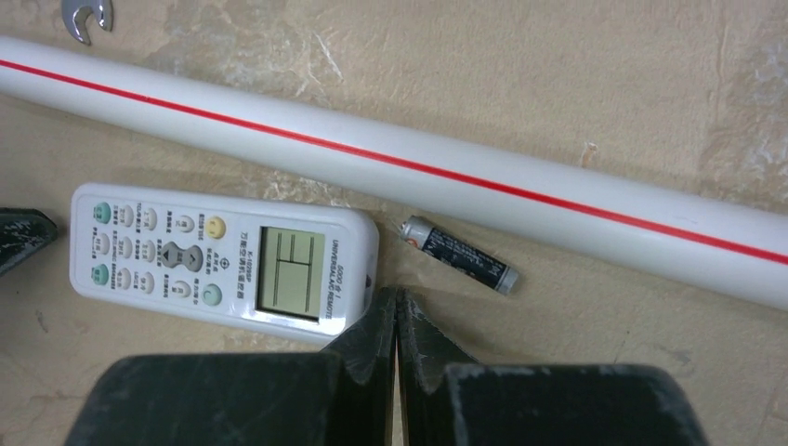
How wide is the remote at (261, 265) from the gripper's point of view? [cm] My estimate is 4.7 cm.
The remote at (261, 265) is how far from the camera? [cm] 14.5 cm or so.
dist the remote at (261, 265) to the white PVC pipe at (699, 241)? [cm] Straight line: 13.4 cm.
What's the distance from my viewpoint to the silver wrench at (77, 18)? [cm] About 18.2 cm from the camera.
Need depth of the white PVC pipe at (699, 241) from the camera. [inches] About 4.1 in.
